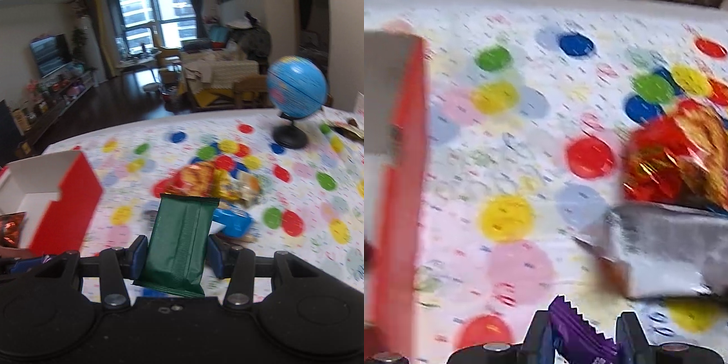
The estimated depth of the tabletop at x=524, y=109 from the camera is 44.0 centimetres.
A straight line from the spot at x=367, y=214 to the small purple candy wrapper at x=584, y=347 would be 25.3 centimetres long.
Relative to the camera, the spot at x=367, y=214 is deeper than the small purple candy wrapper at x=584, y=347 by 21.1 centimetres.
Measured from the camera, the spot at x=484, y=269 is 32.2 centimetres away.
